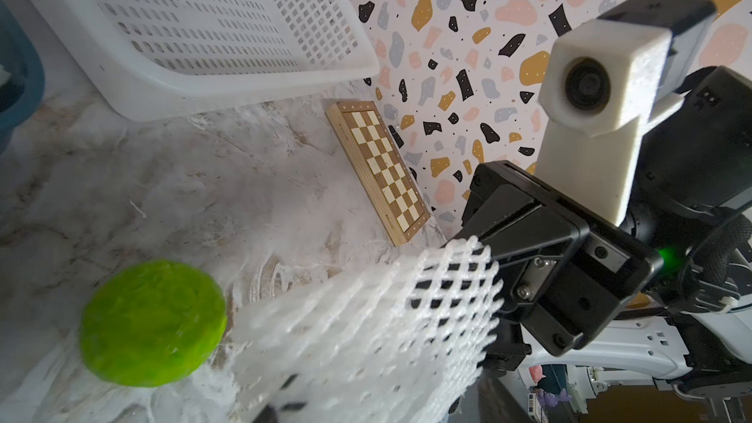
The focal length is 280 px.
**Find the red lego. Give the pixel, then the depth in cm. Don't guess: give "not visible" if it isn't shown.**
not visible

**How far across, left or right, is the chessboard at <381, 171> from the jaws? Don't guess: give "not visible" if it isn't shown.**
2.3 centimeters left

